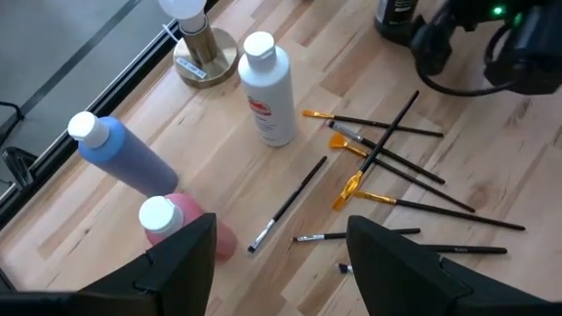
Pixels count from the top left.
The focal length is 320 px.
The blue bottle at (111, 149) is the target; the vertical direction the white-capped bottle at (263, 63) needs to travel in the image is down.
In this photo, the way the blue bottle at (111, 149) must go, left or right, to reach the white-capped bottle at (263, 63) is right.
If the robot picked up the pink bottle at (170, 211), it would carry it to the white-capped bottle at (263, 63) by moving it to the right in the frame.
